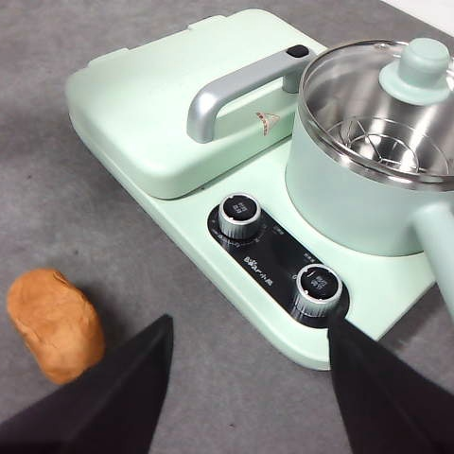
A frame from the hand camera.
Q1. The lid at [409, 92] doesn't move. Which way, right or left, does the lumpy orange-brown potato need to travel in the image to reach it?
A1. right

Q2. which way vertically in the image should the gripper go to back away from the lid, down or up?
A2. down

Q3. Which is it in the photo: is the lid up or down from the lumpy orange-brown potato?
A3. up

